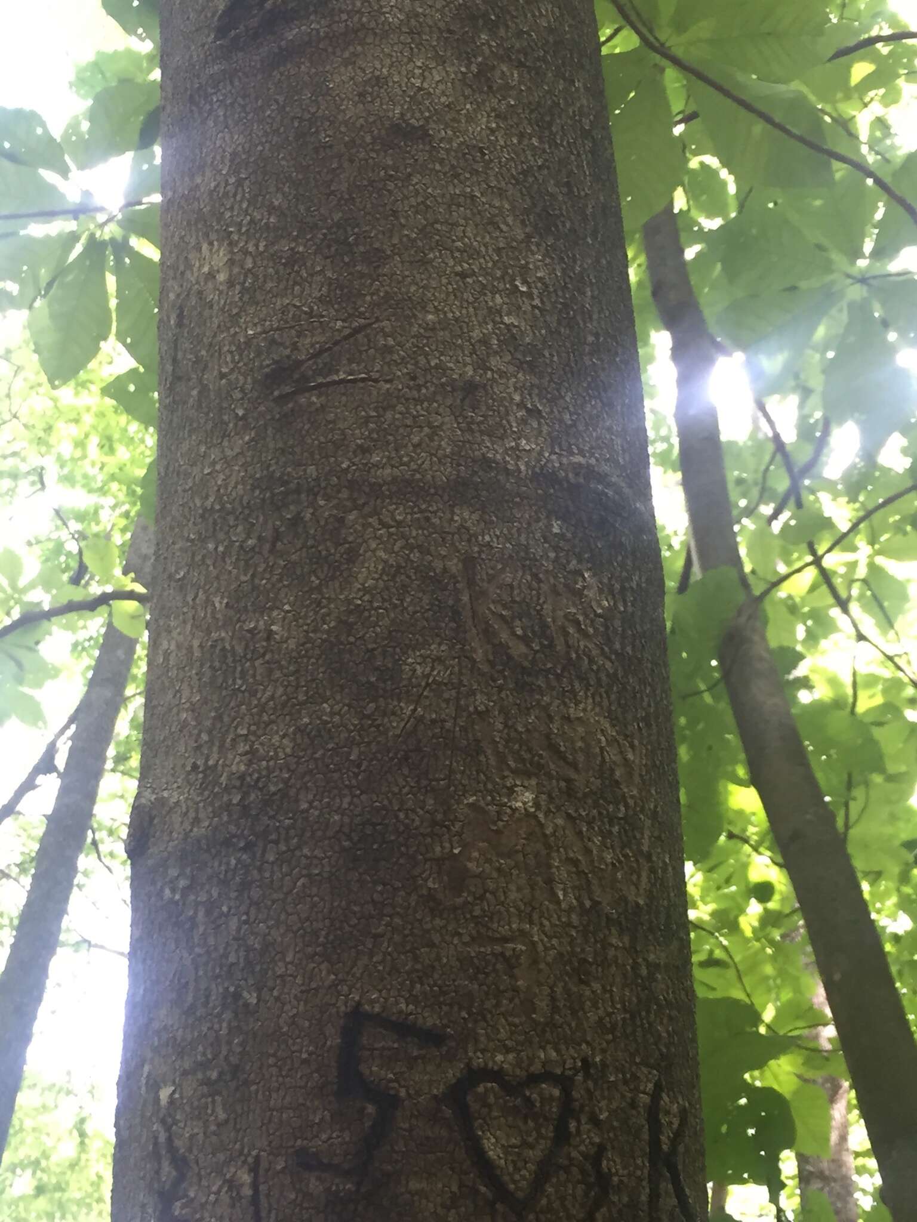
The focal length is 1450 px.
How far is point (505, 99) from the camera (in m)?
1.06
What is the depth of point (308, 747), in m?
0.87
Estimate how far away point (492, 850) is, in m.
0.85
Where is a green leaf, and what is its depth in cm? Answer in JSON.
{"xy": [646, 153], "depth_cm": 157.4}
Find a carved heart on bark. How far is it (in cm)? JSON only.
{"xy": [513, 1129], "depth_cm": 80.7}
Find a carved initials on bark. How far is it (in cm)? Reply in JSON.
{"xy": [366, 1090], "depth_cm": 80.7}
